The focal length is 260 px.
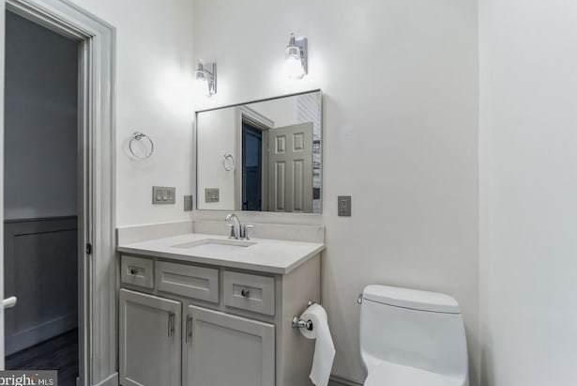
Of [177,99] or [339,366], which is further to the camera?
[177,99]

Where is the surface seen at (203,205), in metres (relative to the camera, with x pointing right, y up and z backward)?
(-0.65, -0.09, -1.99)

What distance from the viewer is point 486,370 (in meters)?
1.16

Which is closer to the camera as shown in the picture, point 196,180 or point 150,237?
point 150,237

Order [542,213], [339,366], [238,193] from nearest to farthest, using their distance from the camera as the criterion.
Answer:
[542,213] < [339,366] < [238,193]

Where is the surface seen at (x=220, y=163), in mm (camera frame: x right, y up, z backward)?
(-497, 214, -1924)

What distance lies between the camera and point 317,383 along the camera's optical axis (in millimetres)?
1149

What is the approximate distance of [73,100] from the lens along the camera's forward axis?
2.27m

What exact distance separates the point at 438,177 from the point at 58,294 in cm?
291

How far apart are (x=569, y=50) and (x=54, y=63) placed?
3.08 meters

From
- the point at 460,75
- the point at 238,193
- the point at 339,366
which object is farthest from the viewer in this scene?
the point at 238,193

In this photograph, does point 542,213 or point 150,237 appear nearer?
point 542,213

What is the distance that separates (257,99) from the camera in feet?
5.86

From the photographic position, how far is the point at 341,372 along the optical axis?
1513 millimetres

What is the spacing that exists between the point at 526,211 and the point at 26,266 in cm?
292

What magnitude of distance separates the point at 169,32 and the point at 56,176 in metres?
1.48

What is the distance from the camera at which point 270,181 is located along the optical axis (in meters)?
1.75

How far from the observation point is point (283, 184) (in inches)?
66.9

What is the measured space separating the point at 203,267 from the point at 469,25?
1.76m

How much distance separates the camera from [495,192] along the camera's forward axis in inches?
38.9

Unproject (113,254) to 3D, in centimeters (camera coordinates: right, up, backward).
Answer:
(-98, -35, -148)

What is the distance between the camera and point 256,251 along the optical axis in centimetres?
140

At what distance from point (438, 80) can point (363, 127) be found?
0.43 meters
